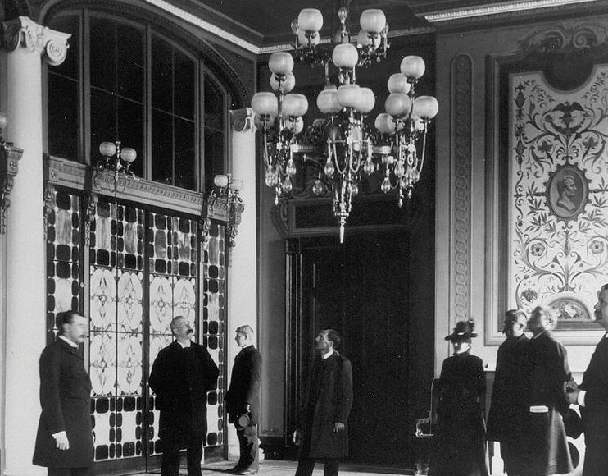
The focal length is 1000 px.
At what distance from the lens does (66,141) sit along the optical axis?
28.6ft

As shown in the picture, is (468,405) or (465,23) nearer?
(468,405)

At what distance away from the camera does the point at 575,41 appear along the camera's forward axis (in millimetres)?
9619

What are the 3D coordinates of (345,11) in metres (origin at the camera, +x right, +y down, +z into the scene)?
(0.27, -1.48, 6.64)

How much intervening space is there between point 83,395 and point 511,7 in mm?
5903

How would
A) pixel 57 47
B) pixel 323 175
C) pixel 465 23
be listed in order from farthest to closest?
pixel 465 23 > pixel 57 47 > pixel 323 175

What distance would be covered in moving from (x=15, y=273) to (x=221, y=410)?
336 cm

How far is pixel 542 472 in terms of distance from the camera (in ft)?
20.4

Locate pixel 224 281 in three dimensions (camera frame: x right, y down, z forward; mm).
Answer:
(-838, 458, 10645)

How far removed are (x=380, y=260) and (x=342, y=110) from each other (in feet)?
13.5

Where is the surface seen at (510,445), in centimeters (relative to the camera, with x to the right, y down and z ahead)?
(137, 138, 660)

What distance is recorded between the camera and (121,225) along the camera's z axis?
923 centimetres

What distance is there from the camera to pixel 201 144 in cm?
1044

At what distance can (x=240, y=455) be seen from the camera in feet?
32.0

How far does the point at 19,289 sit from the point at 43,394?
2154 mm

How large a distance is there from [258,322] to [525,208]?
125 inches

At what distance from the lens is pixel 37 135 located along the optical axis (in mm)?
8064

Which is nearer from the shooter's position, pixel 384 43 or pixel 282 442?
pixel 384 43

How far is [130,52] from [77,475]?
15.5ft

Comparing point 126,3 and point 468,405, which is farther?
point 126,3

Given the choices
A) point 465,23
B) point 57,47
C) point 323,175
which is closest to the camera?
point 323,175

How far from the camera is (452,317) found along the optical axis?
9820 mm

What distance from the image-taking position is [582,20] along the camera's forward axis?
960cm
